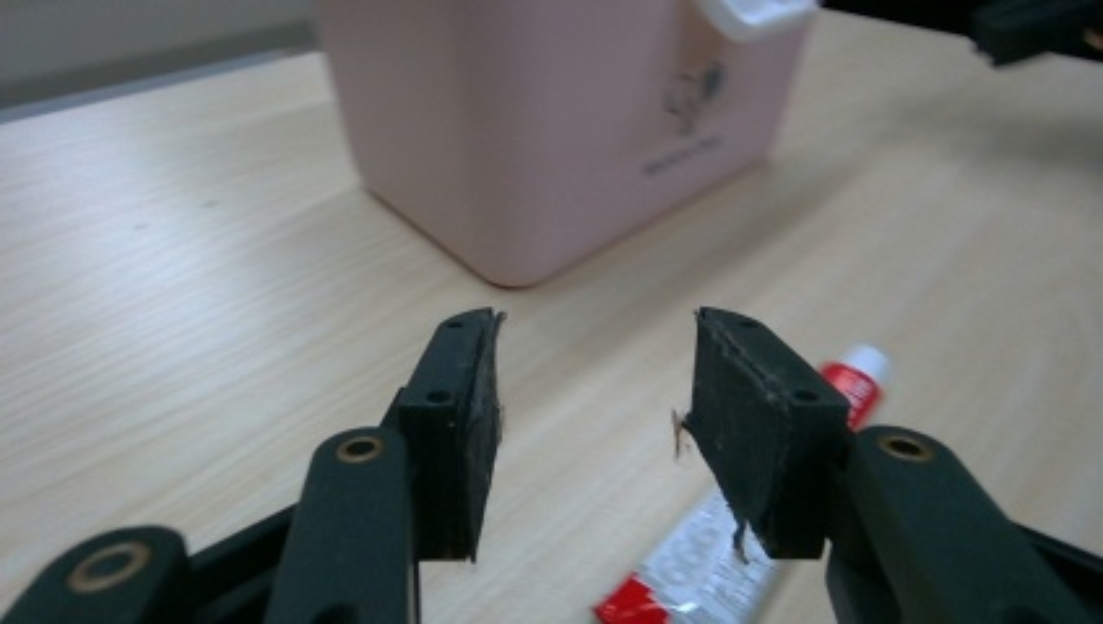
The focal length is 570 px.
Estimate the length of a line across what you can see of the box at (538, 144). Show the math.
True span ~ 23.2 cm
Edges: (349, 144), (771, 144)
Span in pixels = 771 - 349 = 422 px
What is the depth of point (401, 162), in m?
0.25
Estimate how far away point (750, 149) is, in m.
0.32
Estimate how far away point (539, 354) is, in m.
0.22
